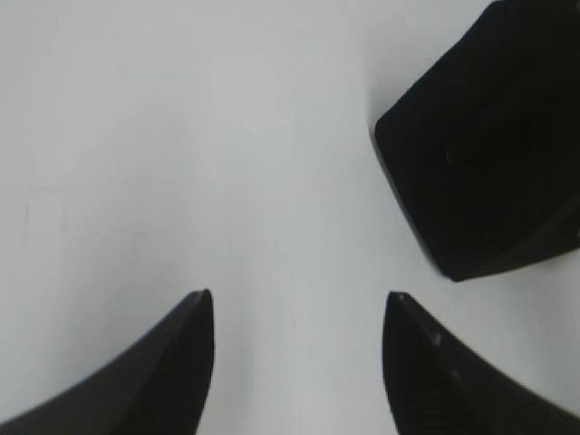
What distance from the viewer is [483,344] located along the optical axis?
33.9cm

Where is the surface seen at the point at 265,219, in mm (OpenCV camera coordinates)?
(-23, 12, 365)

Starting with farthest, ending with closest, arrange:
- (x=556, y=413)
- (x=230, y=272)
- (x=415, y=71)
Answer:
(x=415, y=71) > (x=230, y=272) > (x=556, y=413)

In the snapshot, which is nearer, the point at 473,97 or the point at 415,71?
the point at 473,97

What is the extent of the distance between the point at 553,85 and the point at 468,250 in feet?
0.435

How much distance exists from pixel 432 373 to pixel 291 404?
0.814 feet

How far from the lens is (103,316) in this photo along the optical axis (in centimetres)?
32.0

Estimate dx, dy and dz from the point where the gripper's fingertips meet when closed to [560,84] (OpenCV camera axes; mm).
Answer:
(126, -90, 95)

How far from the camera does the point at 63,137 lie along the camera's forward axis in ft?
1.238

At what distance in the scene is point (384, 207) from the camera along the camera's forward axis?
1.252ft

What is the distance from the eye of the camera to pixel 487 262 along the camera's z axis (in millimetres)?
307

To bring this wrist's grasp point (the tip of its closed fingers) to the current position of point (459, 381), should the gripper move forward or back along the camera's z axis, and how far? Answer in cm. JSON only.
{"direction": "back", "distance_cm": 4.3}

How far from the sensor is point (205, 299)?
111 millimetres

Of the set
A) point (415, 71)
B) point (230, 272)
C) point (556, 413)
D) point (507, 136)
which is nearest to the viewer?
point (556, 413)

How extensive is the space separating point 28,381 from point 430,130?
320 millimetres

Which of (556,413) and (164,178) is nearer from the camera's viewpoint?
(556,413)

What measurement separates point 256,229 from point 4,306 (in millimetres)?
186

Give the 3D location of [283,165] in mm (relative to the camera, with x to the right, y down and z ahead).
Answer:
(-8, -35, 389)

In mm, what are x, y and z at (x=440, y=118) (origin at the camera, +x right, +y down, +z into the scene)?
(99, -58, 298)

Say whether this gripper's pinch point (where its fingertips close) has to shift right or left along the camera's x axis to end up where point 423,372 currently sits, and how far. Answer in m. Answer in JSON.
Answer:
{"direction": "right", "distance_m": 0.024}

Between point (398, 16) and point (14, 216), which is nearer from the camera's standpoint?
point (14, 216)

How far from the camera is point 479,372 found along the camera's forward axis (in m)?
0.080

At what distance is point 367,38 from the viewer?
1.538 feet

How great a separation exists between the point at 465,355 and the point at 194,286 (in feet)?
0.896

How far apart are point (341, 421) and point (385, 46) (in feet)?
1.177

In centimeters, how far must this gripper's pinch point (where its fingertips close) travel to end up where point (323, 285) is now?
22.9

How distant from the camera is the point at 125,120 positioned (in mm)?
392
